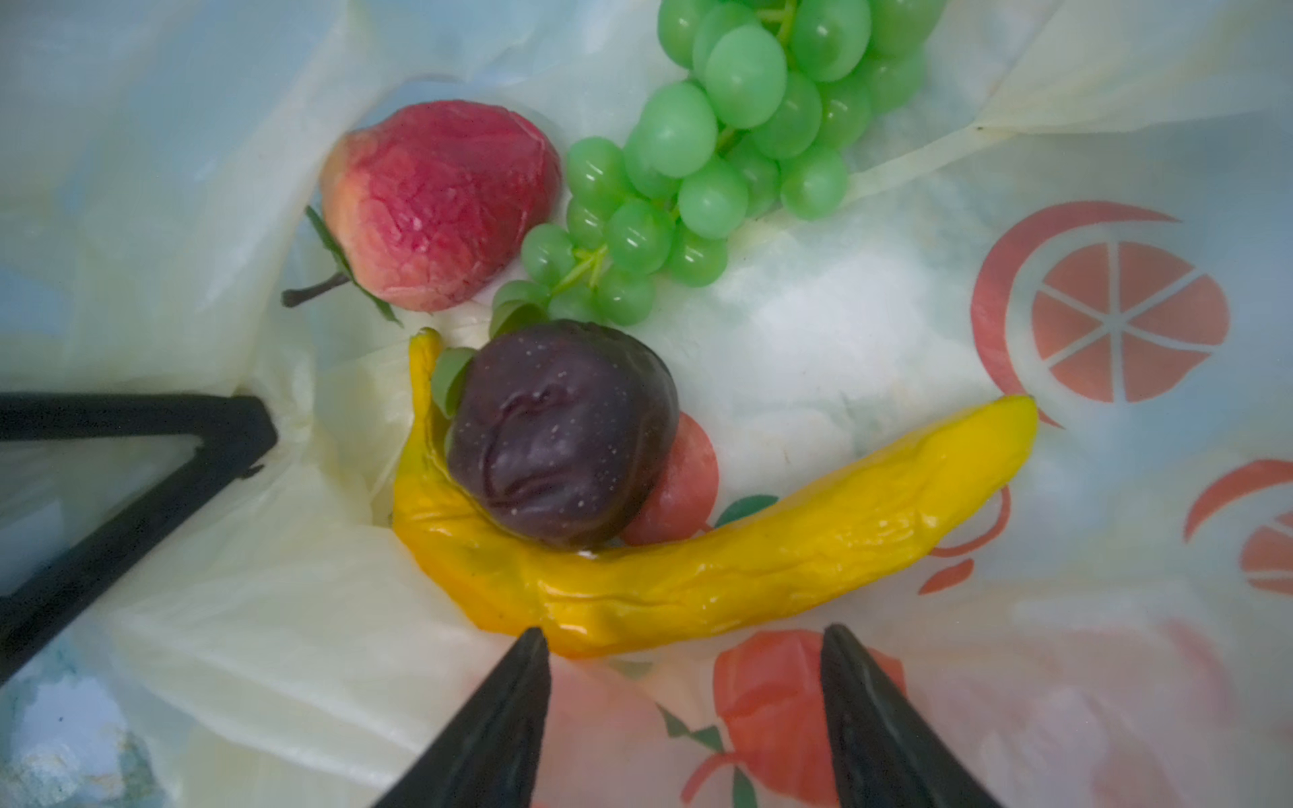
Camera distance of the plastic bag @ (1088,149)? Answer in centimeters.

Roughly 13.8 cm.

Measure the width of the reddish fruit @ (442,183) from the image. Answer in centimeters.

6.9 cm

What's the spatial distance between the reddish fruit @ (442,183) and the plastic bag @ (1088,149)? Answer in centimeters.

I'd say 19.3 cm.

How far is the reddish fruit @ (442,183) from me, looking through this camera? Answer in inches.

The camera is 5.0 in from the reddish fruit @ (442,183).

